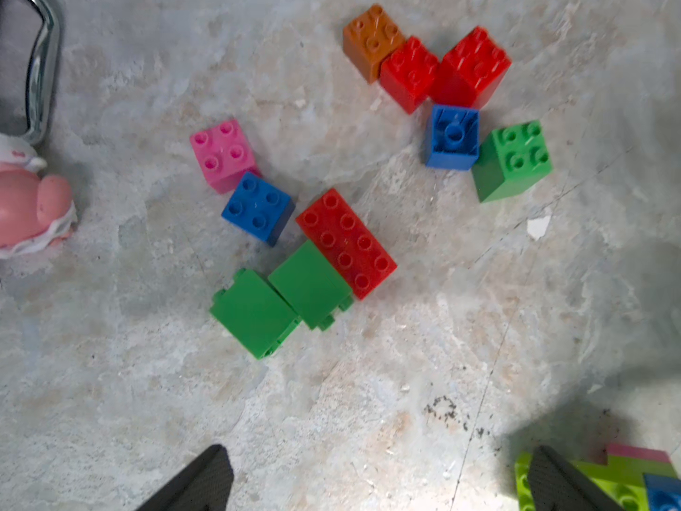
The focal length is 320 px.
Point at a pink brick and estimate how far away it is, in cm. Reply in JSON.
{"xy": [220, 145], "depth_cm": 20.0}
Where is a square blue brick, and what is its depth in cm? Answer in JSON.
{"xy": [452, 131], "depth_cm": 21.5}
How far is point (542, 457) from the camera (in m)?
0.088
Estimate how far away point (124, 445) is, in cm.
19.4
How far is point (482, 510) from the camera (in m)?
0.205
